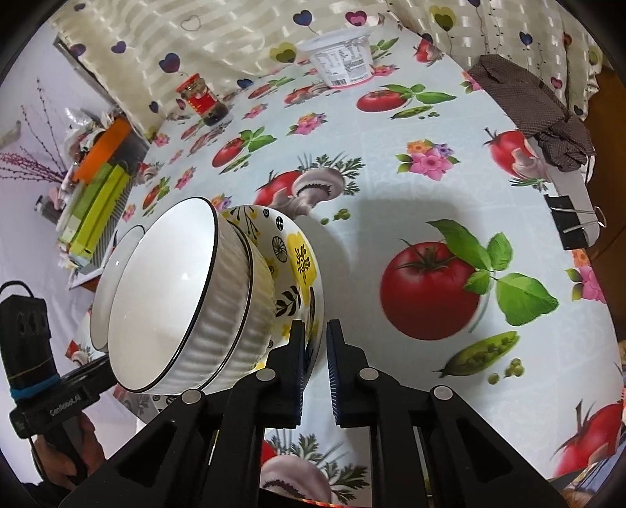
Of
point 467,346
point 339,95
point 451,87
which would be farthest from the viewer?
point 339,95

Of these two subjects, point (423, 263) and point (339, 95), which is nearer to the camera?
point (423, 263)

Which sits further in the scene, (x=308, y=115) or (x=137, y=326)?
(x=308, y=115)

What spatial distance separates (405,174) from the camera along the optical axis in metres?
0.186

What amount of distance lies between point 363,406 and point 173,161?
61.4 cm

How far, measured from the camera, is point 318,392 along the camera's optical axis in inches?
5.62

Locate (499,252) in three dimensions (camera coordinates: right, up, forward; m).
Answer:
(0.128, 0.009, 0.129)

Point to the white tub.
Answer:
(342, 59)

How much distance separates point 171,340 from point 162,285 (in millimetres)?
42

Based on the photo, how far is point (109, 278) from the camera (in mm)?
275

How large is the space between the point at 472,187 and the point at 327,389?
187 mm

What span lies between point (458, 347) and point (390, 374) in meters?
0.045

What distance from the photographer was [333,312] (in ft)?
0.535

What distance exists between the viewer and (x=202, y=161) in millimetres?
376

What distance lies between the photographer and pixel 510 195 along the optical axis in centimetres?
13.8

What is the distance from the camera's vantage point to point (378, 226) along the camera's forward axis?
17.7cm

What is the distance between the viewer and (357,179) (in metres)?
0.205

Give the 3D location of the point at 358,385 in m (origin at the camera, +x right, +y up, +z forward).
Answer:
(0.015, -0.040, 0.073)
